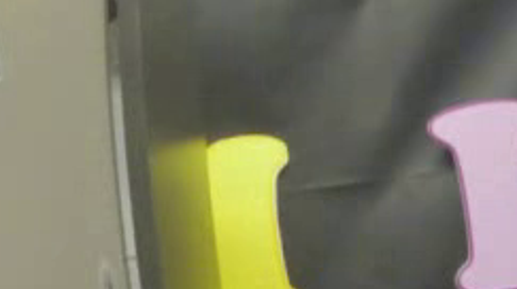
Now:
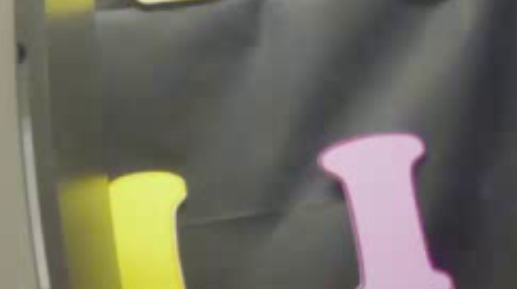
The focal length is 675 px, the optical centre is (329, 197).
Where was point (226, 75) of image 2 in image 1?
[331, 37]
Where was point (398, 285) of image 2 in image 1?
[508, 261]
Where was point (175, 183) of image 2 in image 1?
[277, 148]
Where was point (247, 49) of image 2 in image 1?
[354, 10]
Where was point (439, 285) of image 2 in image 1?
out of view
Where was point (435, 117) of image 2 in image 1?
out of view
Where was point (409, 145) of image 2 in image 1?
out of view
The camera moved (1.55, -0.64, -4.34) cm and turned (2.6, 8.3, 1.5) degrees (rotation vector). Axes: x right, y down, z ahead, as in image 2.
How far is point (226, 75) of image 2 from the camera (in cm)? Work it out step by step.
Same point in image 1: (331, 37)
Lens distortion: too large to triangulate
Estimated depth ≈ 97.5 cm
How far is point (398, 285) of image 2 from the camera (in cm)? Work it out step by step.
Same point in image 1: (508, 261)
Lens distortion: too large to triangulate
Estimated depth ≈ 91.1 cm
